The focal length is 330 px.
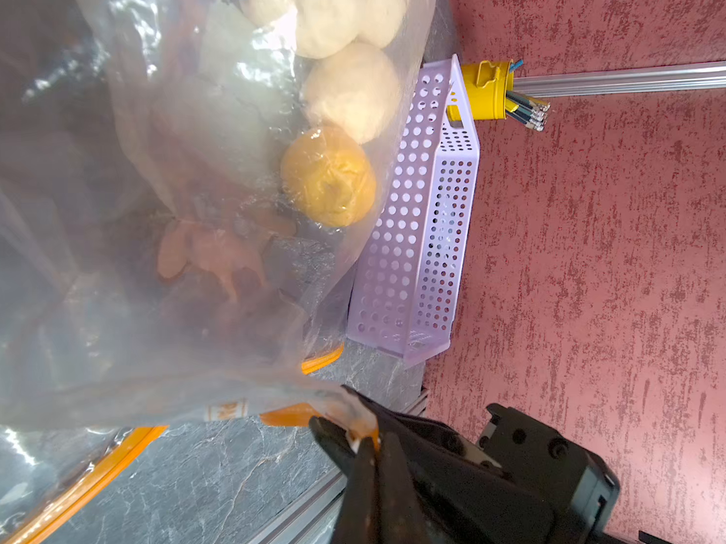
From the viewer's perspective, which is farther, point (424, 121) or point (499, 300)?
point (499, 300)

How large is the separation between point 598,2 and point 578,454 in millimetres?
724

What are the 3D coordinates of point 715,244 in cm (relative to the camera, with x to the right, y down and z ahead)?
(69.7, -5.1, 61.6)

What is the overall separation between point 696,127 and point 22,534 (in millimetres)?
1048

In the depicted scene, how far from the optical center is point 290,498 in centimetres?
34.6

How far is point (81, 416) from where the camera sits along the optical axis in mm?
169

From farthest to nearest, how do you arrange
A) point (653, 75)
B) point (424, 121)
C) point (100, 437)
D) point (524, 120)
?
1. point (653, 75)
2. point (524, 120)
3. point (424, 121)
4. point (100, 437)

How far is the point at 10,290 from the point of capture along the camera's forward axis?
0.14 m

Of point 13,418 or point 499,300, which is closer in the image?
point 13,418

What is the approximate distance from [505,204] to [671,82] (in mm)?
395

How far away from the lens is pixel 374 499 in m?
0.08

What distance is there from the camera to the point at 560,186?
744mm

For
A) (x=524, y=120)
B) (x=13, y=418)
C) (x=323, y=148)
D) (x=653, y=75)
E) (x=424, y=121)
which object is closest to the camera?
(x=13, y=418)

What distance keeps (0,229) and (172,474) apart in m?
0.16

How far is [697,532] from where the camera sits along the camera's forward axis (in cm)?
59.4

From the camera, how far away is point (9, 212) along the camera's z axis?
13.7 cm

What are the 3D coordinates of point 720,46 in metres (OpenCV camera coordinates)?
(0.671, -0.396, 0.576)

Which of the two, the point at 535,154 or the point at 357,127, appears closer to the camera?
the point at 357,127

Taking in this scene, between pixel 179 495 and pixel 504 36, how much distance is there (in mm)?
841

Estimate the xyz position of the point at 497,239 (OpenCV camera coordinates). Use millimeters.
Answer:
(333, -76, 795)

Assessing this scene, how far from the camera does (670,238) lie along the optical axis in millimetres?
647

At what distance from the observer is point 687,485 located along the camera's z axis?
1.986ft

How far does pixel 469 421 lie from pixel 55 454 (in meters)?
0.78
